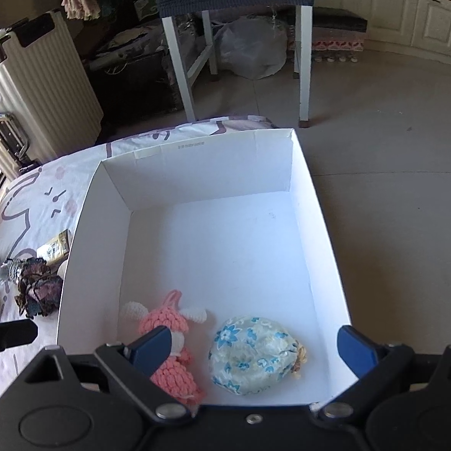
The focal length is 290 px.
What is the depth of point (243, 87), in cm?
91.5
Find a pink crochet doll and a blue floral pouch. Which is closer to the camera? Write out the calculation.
Pink crochet doll: pixel (173, 377), depth ~ 25.8 cm
Blue floral pouch: pixel (251, 355), depth ~ 28.5 cm
Compare the depths: 25.8 < 28.5
Closer: pink crochet doll
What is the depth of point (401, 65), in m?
1.020
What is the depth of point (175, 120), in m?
0.824
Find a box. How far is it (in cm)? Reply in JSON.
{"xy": [219, 218], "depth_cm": 40.4}
